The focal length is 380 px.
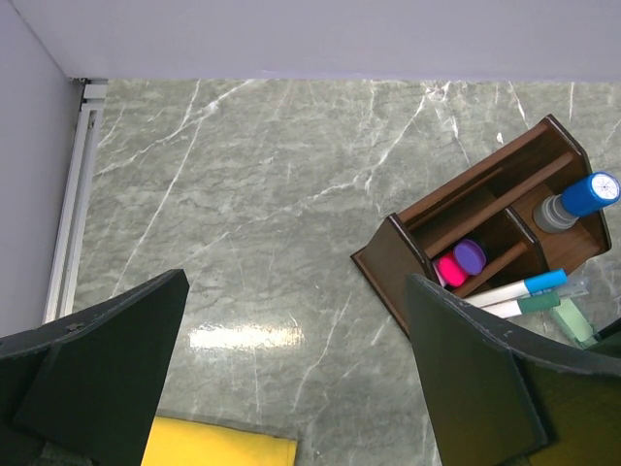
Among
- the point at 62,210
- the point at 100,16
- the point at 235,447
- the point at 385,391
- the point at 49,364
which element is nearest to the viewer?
the point at 49,364

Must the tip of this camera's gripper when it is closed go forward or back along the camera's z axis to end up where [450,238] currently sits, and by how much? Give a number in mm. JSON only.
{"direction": "forward", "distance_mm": 147}

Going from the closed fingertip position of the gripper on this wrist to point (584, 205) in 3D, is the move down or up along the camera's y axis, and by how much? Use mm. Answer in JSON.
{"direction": "up", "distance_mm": 42}

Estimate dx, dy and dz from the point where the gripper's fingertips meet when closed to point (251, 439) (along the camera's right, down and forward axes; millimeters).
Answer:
(-46, 167, 192)

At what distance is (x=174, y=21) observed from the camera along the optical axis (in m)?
0.422

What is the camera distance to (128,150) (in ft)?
1.474

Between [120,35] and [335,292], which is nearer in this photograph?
[335,292]

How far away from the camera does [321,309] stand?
404 mm

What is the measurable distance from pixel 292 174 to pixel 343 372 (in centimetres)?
22.9

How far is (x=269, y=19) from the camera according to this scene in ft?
1.394

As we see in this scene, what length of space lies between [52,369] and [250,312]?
330 millimetres

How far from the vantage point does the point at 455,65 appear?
49.6cm

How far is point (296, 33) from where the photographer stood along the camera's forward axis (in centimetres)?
44.3

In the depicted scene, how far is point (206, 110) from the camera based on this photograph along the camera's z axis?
0.473m

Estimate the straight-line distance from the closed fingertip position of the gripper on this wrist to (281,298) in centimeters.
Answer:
26.2

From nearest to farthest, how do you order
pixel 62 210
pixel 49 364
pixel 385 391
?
pixel 49 364 → pixel 385 391 → pixel 62 210

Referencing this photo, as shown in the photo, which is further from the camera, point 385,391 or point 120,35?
point 120,35

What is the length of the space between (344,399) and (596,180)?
0.292m

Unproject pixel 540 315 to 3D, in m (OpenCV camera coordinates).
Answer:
(0.256, 0.088, 0.415)

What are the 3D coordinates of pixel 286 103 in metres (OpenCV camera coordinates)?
(-0.029, -0.168, 0.483)

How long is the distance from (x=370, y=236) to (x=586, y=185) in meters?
0.207

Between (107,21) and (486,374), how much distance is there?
0.507m

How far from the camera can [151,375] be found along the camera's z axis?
0.388 ft

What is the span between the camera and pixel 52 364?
2.88 inches

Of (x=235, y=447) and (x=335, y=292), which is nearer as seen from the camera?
(x=235, y=447)

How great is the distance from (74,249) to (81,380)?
0.397 metres

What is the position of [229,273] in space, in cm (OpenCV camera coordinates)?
(-8.6, 4.1, 41.0)
